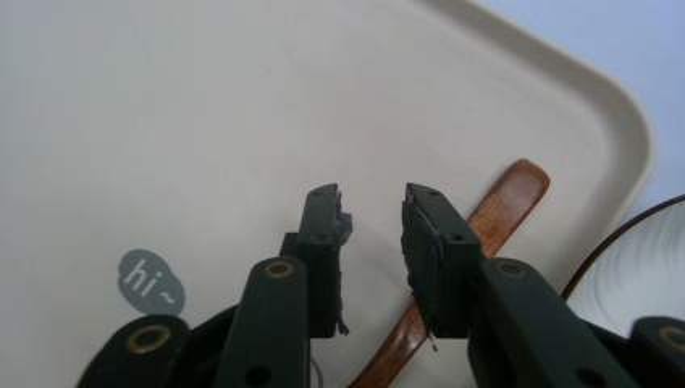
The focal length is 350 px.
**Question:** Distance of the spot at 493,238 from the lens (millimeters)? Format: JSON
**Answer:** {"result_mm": 127}

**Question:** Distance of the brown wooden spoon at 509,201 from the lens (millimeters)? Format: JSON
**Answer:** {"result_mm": 131}

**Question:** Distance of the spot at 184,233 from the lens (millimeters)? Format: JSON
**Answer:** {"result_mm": 138}

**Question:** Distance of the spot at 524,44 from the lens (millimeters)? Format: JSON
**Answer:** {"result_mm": 155}

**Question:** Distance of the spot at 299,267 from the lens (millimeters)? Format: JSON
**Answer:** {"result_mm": 70}

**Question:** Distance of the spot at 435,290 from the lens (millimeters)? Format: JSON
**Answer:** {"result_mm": 76}

